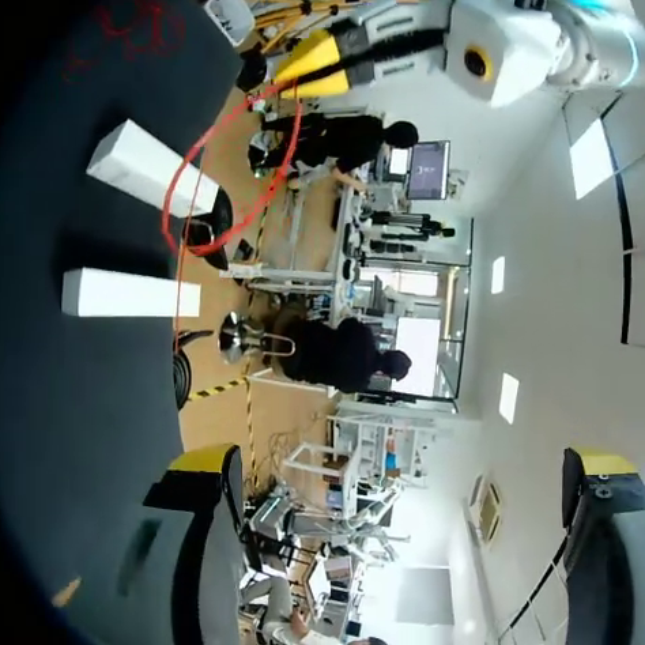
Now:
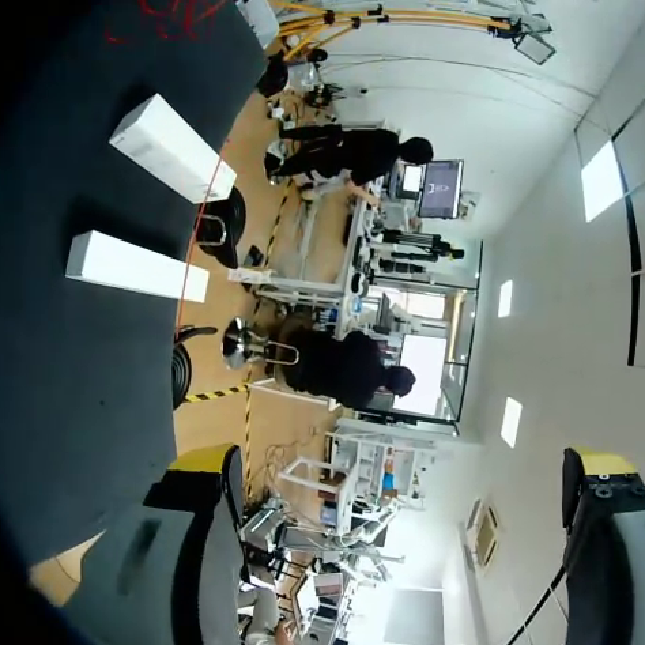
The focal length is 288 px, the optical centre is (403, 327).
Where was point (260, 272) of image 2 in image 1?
[251, 267]
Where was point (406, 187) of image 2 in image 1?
[393, 170]
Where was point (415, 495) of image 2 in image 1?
[418, 474]
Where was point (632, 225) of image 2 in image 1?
[622, 203]
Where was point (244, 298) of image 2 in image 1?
[237, 292]
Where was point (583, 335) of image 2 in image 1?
[575, 312]
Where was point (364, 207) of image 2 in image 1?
[351, 194]
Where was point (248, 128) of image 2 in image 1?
[228, 124]
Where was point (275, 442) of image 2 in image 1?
[278, 431]
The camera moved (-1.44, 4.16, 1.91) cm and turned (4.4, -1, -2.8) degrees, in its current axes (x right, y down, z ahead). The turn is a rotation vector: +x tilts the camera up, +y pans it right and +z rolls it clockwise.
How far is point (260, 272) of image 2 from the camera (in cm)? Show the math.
Same point in image 1: (251, 267)
Lens distortion: too large to triangulate
Depth ≈ 159.5 cm
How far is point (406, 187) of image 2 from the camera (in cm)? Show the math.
Same point in image 1: (393, 170)
Lens distortion: too large to triangulate
Depth ≈ 243.8 cm
